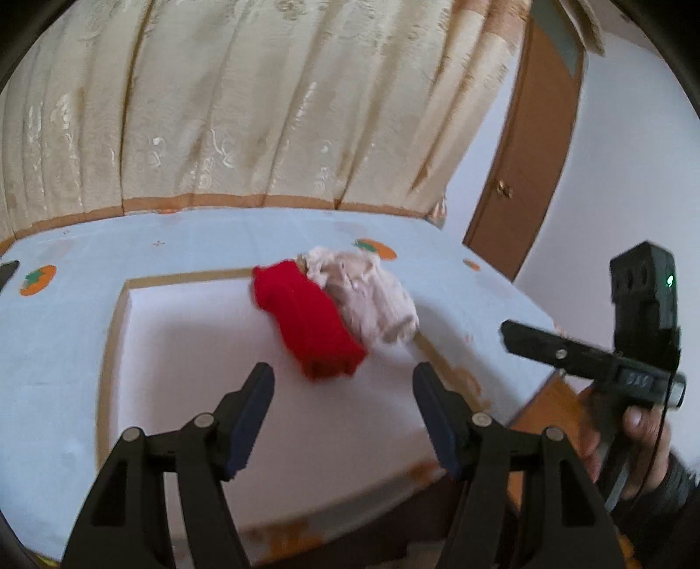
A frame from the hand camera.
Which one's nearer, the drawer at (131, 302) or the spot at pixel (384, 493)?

spot at pixel (384, 493)

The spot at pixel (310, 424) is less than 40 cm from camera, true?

yes

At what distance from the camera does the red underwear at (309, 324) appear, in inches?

8.9

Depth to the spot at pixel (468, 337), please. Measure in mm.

343

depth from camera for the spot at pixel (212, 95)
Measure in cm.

34.3

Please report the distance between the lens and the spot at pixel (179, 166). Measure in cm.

40.5

